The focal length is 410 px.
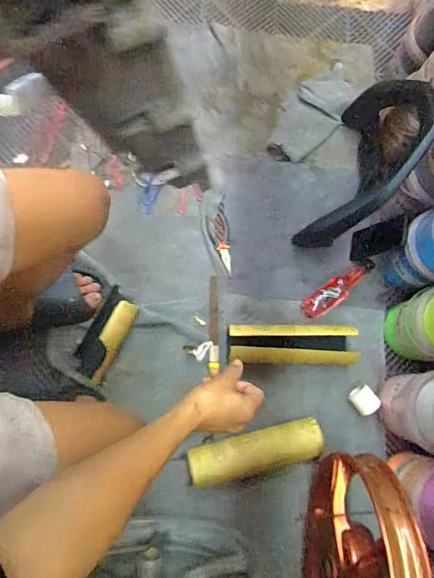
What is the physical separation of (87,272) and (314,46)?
828 mm

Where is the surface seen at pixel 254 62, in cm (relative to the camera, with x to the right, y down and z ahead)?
(9.7, -58.0, 105.8)

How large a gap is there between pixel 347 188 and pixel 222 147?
33.7 centimetres

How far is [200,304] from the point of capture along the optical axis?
3.146ft

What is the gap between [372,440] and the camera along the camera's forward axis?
0.919m

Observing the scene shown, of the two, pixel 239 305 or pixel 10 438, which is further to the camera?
pixel 239 305

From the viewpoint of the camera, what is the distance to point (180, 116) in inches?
8.84

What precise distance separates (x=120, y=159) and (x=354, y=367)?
2.413 feet

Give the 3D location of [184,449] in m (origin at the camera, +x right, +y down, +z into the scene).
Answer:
(-0.070, 0.343, 0.884)

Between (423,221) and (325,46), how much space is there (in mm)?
596

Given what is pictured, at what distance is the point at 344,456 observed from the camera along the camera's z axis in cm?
75.1

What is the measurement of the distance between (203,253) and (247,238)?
0.119 meters

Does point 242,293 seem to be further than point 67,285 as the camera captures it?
Yes

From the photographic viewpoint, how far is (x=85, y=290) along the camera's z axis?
0.928 metres

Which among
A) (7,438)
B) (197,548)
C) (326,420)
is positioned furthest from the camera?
(326,420)

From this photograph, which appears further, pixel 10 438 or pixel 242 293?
pixel 242 293

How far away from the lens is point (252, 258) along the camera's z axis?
3.316ft

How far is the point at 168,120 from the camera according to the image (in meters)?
0.228

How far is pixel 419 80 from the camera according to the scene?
2.750ft

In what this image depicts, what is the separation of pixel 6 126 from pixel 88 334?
56.8 cm

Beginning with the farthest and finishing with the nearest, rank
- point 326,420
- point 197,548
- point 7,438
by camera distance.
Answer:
point 326,420, point 197,548, point 7,438

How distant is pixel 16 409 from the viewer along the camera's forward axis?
47.3cm

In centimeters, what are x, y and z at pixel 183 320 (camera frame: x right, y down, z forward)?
(-7.6, 7.1, 94.8)
